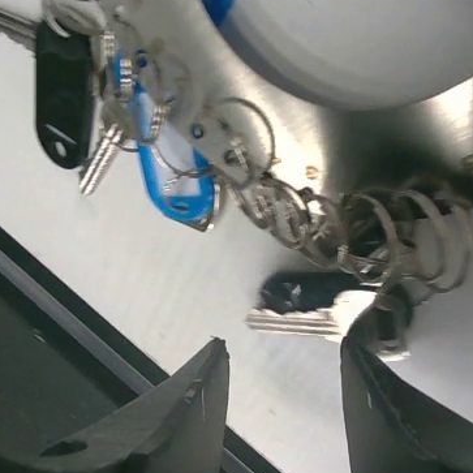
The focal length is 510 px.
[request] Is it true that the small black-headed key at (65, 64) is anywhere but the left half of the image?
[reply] no
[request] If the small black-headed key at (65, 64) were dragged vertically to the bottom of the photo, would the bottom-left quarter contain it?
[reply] yes
